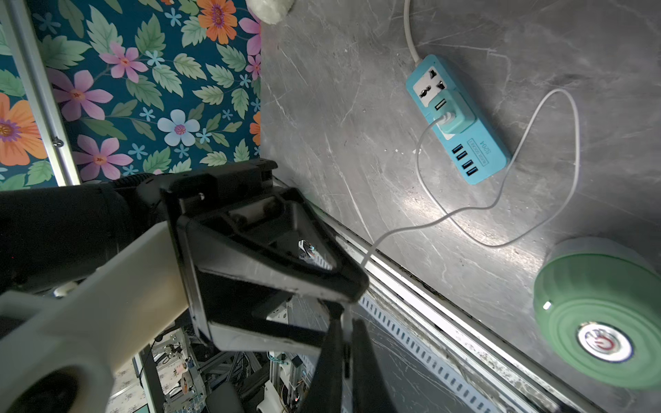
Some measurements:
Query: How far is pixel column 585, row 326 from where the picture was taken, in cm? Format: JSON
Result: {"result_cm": 17.2}
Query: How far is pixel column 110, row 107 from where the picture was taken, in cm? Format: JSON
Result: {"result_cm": 49.3}
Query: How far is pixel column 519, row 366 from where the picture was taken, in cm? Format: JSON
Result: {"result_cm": 31.2}
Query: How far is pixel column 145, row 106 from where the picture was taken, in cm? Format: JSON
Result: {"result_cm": 53.0}
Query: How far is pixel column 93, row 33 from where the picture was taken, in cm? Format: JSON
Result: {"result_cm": 43.6}
